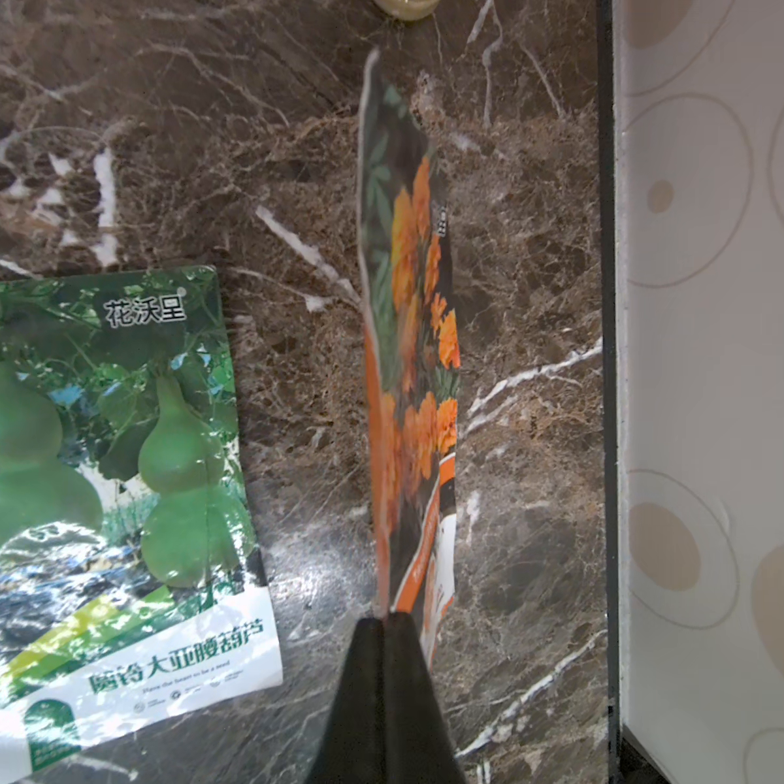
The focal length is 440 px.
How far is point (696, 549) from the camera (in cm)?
28.8
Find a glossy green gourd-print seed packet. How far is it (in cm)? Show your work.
Location: (52, 396)
Opposite edges: (26, 281), (147, 724)
Size in the image = √((147 - 26)² + (724 - 281)²) = 459 px
True size ≈ 17.4 cm
Depth = focal length · true size / size in the image = 440 · 17.4 / 459 = 16.7 cm
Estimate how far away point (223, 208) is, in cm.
17.4
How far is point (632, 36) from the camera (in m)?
0.271
